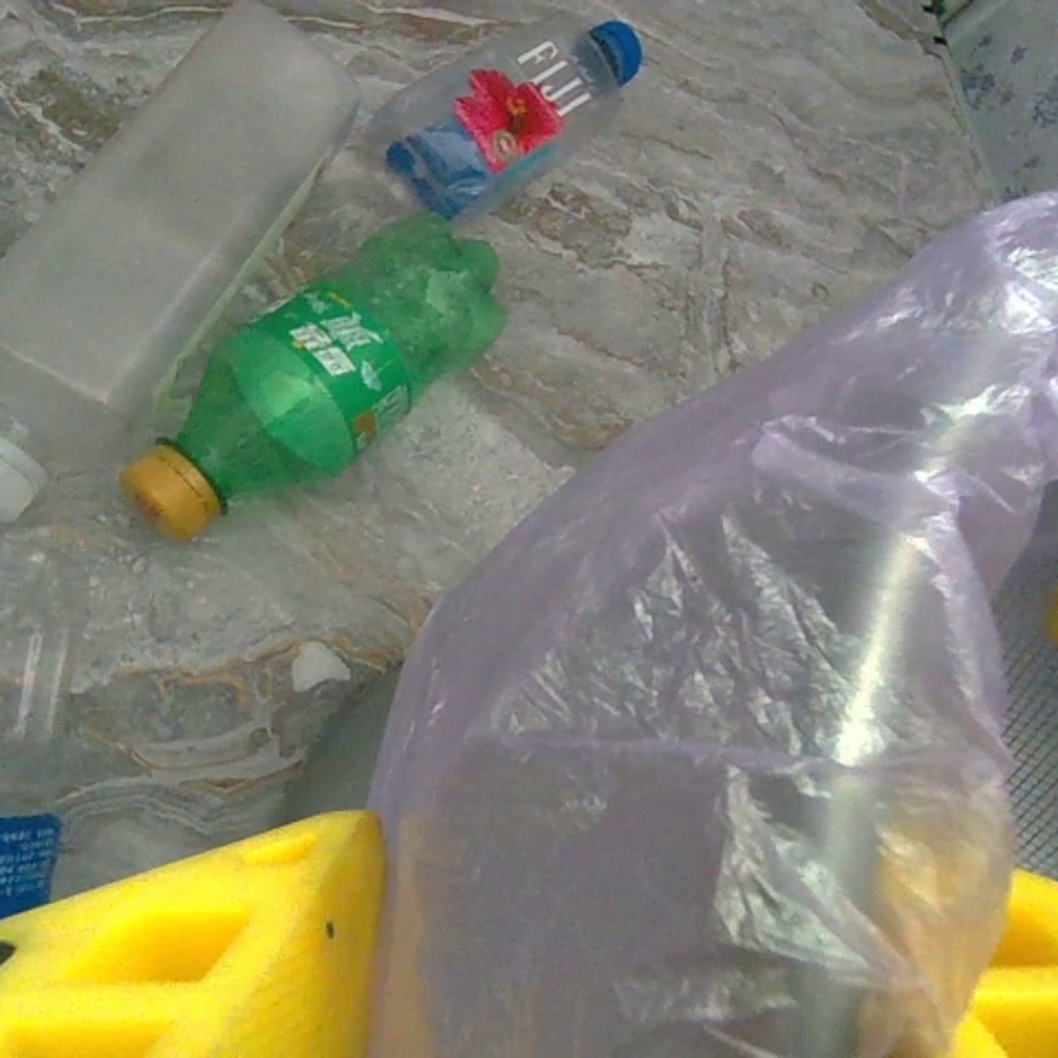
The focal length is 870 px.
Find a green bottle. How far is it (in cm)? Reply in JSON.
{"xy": [311, 380], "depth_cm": 28.5}
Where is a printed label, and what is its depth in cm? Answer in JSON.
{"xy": [347, 347], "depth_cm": 29.3}
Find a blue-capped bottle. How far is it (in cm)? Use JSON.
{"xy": [472, 131], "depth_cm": 35.2}
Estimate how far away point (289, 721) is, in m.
0.314
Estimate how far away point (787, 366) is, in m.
0.081
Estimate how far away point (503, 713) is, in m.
0.072
